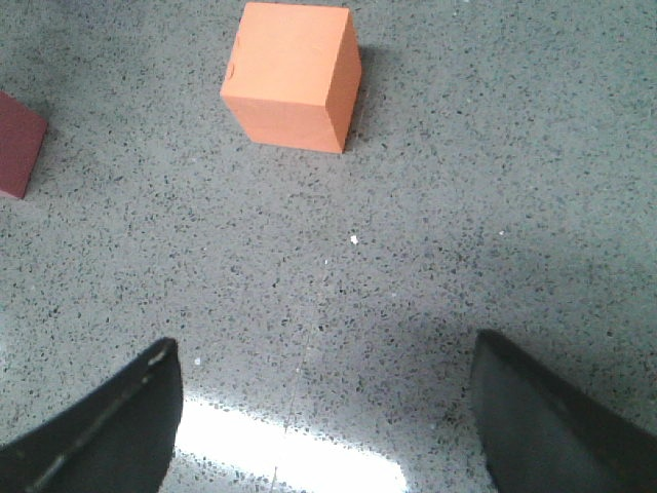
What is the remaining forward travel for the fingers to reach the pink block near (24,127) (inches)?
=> Still 9.7in.
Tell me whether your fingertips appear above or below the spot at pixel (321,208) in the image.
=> The fingertips appear below the spot at pixel (321,208) in the image.
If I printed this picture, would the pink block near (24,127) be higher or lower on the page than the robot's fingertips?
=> In the picture, the pink block near (24,127) appears higher than the robot's fingertips.
